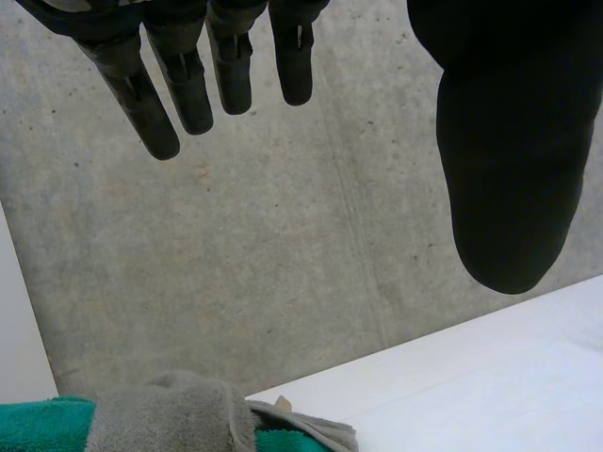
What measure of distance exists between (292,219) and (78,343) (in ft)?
1.375

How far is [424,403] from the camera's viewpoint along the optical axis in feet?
1.613

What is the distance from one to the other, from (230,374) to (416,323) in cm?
36.5

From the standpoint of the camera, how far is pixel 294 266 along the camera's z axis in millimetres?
677

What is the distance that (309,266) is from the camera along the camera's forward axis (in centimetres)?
68.2

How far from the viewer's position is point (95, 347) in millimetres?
621

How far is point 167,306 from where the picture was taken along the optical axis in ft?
2.099

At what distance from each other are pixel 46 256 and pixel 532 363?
767mm

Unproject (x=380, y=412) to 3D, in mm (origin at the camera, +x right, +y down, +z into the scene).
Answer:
(105, 249, 497)

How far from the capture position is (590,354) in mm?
501

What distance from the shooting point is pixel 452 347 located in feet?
2.081

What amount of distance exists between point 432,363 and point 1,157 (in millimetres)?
775

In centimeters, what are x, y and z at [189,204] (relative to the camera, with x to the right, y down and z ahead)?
(-19.6, -4.3, 64.4)

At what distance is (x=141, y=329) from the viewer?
2.078 feet

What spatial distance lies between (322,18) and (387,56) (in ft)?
0.463

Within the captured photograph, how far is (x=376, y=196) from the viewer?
2.305ft

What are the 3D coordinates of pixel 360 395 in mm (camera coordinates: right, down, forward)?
(88, 252, 559)

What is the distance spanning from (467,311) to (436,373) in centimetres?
22.4
